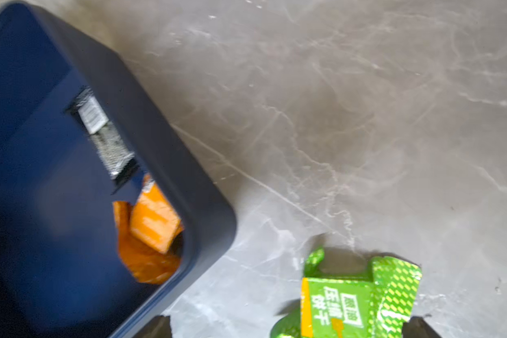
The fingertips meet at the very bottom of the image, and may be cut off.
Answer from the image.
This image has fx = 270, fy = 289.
Operator: Tell me which way, left or right, the TCP should go for the orange packet at pixel 155,223.
Robot: left
Operator: How far is the green packet at pixel 356,309 displaced sideways from the gripper fingers?
Robot: right: 44 mm
Operator: Current distance from fingertips to the dark blue storage box at pixel 1,260?
Robot: about 265 mm
Operator: How far should the end effector advance along its axis to be level with the orange packet at pixel 155,223?
Robot: about 82 mm
